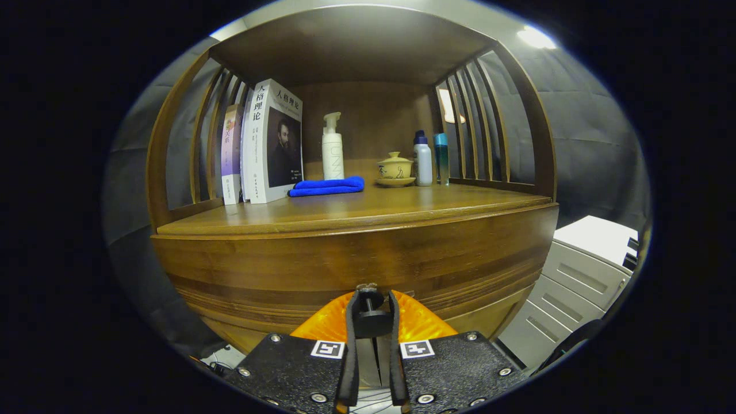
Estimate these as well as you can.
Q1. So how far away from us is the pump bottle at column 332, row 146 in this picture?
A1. 35.8 centimetres.

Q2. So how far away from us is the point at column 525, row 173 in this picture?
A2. 84.0 centimetres.

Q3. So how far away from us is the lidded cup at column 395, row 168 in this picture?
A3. 36.6 centimetres.

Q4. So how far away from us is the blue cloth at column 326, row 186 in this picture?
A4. 33.5 centimetres.

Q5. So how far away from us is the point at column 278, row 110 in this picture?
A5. 26.7 centimetres.

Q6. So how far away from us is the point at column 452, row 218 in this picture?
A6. 15.7 centimetres.

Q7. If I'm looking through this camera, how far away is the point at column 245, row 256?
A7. 13.3 centimetres.

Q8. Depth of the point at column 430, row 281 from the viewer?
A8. 15.7 centimetres.

